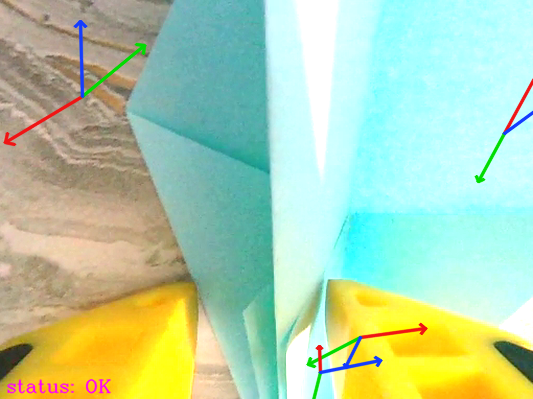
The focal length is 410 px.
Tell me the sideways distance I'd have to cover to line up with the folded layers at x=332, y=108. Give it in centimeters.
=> Roughly 1.3 cm right for the folded layers at x=332, y=108.
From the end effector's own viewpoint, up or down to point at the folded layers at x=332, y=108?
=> Up from the camera's view.
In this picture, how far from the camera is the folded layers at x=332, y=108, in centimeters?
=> Estimated at 7.4 cm.
